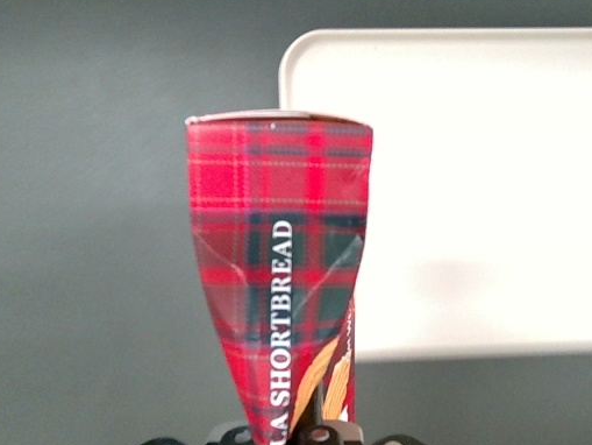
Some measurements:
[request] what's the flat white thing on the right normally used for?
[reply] holding or carrying things
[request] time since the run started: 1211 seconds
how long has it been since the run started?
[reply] 1211 seconds
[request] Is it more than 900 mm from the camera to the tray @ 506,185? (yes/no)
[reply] No.
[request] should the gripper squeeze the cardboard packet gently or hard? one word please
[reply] gently
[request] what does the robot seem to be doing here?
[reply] it seems to be holding a shortbread box near a white tray, maybe to place it there.
